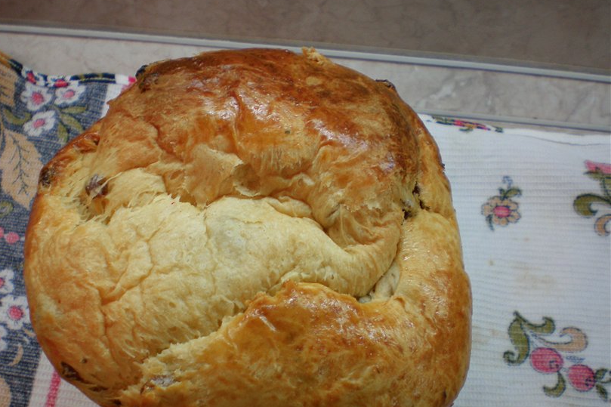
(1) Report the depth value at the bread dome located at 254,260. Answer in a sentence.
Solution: The distance from the camera to the bread dome located at 254,260 comes out to 13.6 inches.
